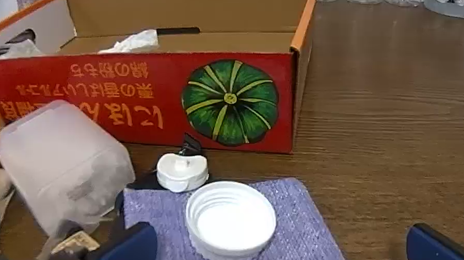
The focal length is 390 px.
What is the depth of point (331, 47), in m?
0.392
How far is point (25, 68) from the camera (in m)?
0.225
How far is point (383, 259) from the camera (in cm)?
17.7
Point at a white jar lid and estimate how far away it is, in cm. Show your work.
Position in the image: (230, 220)
Endpoints: (186, 222), (275, 222)
Size in the image = 275 − 186 = 89 px
Real size ≈ 4.0 cm
Distance = focal length × real size / size in the image = 390 × 4.0 / 89 = 17.5 cm
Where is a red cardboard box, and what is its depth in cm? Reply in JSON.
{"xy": [228, 83], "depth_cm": 21.8}
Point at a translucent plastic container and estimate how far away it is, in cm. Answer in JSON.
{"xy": [64, 165], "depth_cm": 18.0}
